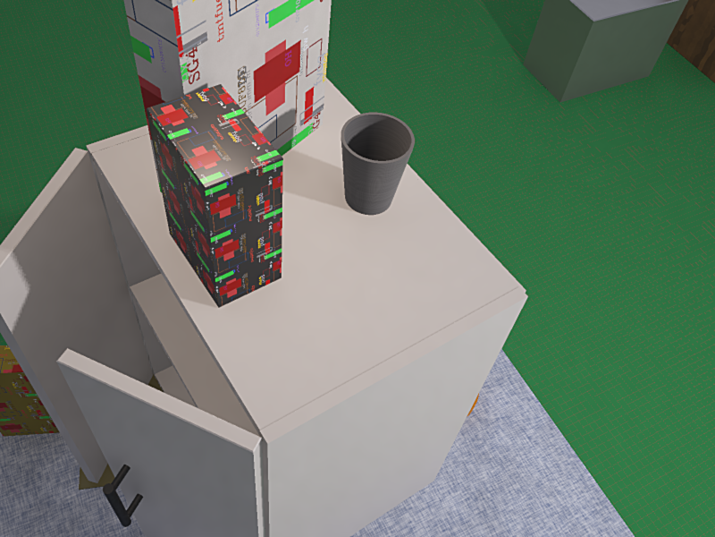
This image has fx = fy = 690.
Length of the straight line joining the cup near x=377, y=144 and the box near x=220, y=191 (inches)? -> They're about 9.2 in apart.
Is the box near x=220, y=191 at a shallower depth than the cup near x=377, y=144? -> Yep
Say the depth of the point at x=174, y=98. Measure in inches. -> Depth: 22.3 in.
Depth of the point at x=185, y=473 from the viewer (inches)? -> Depth: 25.9 in.
How far off is the point at x=168, y=370 from whoever took this picture (inches)? -> It's 43.3 in away.
Tell me: the point at x=420, y=466 or the point at x=451, y=269, which is nearer the camera? -> The point at x=451, y=269 sits closer.
